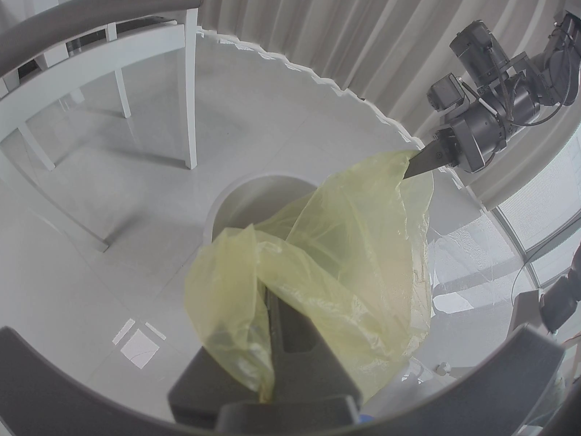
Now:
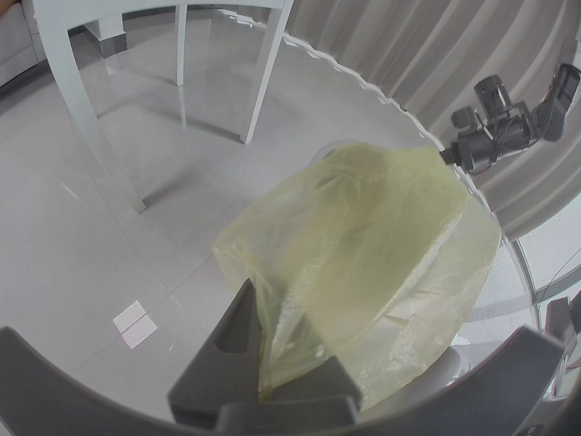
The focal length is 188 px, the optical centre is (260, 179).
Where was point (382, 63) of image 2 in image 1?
[333, 55]
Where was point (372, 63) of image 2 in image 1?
[324, 57]
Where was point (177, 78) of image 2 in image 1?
[124, 111]
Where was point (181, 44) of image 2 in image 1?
[120, 79]
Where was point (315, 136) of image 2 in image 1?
[262, 147]
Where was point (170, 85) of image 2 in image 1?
[119, 119]
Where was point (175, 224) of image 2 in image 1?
[135, 258]
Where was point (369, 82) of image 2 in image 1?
[323, 77]
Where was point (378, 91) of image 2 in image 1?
[333, 84]
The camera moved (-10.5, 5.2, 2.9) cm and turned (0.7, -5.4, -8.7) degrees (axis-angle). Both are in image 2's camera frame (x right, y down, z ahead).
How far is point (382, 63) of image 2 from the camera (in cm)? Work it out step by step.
In image 1: (333, 55)
Lens distortion: too large to triangulate
Depth by eye ≈ 99.5 cm
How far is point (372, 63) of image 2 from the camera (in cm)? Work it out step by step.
In image 1: (324, 57)
Lens distortion: too large to triangulate
Depth by eye ≈ 104.2 cm
